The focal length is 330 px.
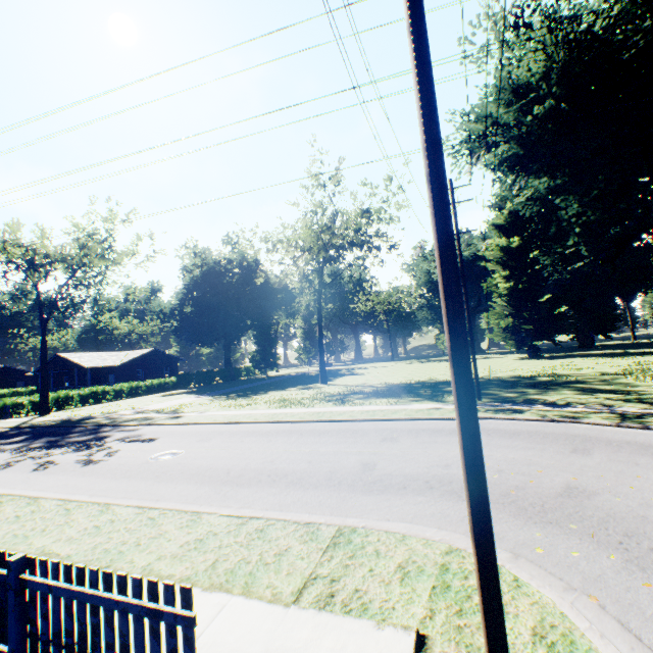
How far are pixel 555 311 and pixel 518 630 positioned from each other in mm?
48770

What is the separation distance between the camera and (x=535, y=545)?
4.93m

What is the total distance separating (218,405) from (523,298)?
40.6 m

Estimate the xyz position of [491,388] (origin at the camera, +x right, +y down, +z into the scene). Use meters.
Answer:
(10.57, 3.96, 20.95)

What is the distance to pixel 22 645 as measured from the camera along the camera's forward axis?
352cm

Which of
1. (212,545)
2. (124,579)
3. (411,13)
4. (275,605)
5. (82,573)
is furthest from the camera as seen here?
(212,545)

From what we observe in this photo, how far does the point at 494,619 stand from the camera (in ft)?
10.3

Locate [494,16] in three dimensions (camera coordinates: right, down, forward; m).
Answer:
(14.87, -27.43, 28.92)

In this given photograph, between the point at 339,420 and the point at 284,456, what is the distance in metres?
5.03

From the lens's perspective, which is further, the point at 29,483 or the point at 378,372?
the point at 378,372

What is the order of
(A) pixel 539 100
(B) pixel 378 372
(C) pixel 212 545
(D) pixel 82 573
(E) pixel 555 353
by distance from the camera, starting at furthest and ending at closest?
(E) pixel 555 353, (B) pixel 378 372, (A) pixel 539 100, (C) pixel 212 545, (D) pixel 82 573

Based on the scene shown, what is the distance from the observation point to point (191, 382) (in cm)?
5128

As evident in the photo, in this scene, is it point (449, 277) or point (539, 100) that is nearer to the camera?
point (449, 277)

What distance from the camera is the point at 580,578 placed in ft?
13.8

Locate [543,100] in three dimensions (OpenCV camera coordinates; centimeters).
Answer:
(1769, -1844, 2664)

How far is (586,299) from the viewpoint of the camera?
53.7 meters

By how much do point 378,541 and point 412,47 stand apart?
681 cm

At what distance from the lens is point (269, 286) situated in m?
60.9

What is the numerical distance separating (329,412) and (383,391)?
8.11 metres

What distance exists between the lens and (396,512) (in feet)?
20.8

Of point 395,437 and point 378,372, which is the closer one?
point 395,437

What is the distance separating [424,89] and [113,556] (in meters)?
8.31

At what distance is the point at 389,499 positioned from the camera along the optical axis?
6.94 meters
